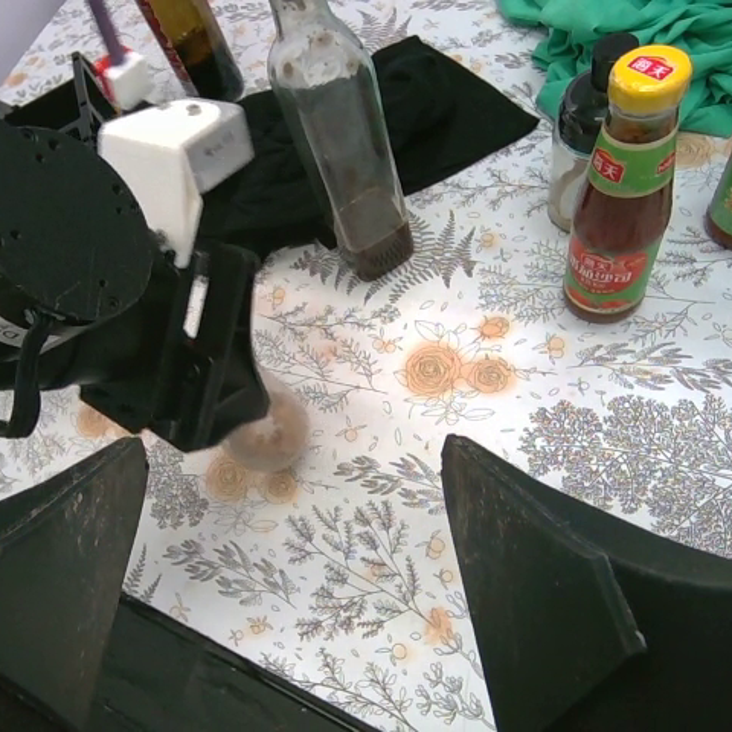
Suppose the image is mirrored so that its top and bottom trade places. Is the yellow lid then on the right or left side? Answer: Right.
If the goal is to get the yellow lid farther from the photo's vertical midline, should I tap its left or right side? Answer: Left.
